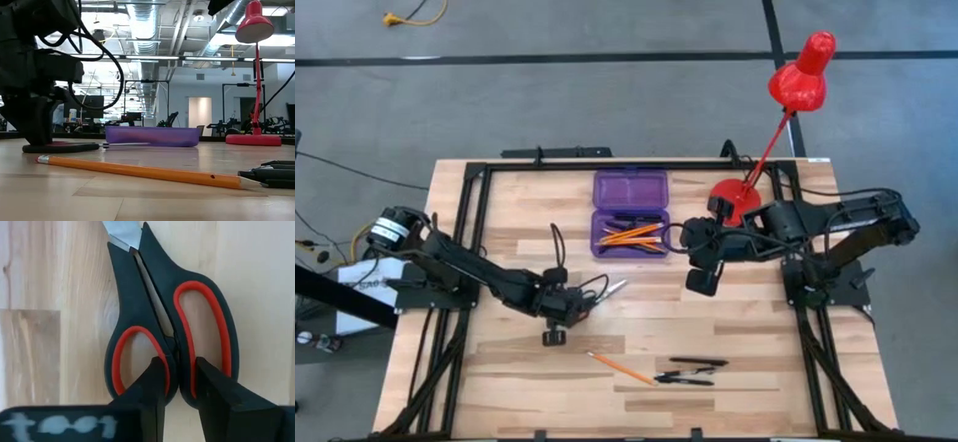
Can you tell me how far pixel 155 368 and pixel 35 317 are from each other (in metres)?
0.076

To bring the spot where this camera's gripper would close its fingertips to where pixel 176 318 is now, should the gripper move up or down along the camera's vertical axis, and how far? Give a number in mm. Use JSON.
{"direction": "up", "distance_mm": 26}

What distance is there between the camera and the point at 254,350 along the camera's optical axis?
98mm

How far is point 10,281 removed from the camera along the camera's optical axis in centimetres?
11.9

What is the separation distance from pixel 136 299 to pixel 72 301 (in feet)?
0.125

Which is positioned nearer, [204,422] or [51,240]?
[204,422]

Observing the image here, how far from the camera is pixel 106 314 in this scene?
110 mm

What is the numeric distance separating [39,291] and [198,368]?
0.317 ft

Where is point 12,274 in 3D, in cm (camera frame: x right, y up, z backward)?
(-7.6, 3.2, -11.8)

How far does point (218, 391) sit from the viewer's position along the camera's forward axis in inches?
2.76

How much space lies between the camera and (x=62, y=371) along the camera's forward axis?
0.386 feet

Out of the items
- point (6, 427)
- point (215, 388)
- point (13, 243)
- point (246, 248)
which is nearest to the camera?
point (6, 427)

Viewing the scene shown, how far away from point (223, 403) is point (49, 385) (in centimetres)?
9.9

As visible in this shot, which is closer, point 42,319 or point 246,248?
point 246,248

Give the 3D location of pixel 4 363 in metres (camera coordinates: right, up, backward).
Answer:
(-0.084, -0.019, -0.123)

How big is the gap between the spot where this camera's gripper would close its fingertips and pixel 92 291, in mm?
64

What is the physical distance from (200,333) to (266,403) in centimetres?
5.1

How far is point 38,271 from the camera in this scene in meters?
0.115

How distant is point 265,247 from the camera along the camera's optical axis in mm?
94

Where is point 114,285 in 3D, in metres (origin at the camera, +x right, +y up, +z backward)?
(-0.017, 0.025, -0.108)

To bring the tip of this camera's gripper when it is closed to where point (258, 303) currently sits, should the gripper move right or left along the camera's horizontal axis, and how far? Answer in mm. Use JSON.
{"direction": "right", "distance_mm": 37}

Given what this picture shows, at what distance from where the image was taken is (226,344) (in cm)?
9.4

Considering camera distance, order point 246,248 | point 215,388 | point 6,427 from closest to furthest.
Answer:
point 6,427 < point 215,388 < point 246,248

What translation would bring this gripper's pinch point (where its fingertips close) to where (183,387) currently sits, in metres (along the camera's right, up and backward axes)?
(-0.001, -0.009, 0.008)

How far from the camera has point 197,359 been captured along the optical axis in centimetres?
10.2

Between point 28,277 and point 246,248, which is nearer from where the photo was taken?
point 246,248
